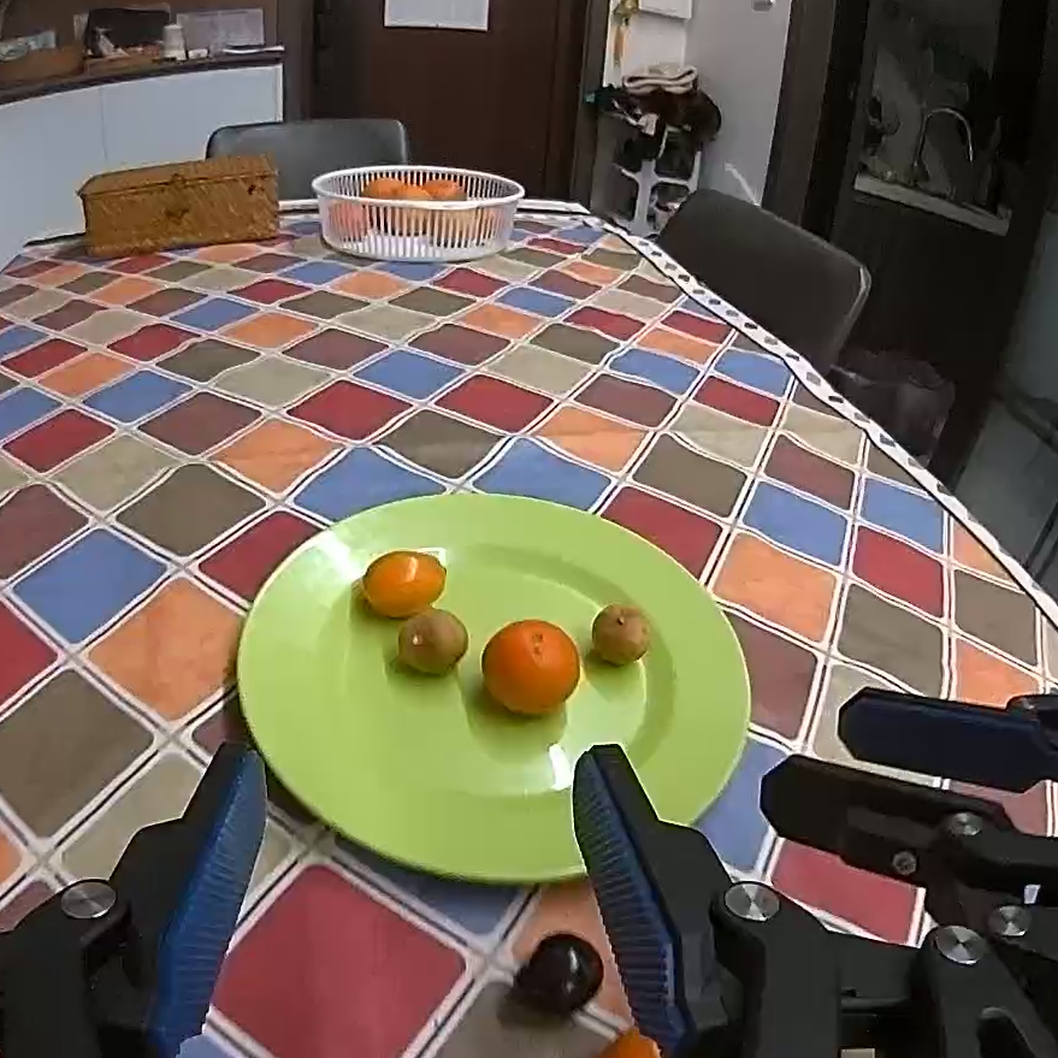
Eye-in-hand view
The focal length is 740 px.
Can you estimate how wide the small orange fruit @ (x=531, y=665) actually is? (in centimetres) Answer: 3.9 centimetres
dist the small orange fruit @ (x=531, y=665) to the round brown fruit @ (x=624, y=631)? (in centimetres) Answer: 5.1 centimetres
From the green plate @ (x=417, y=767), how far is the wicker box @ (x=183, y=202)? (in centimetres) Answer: 80.7 centimetres
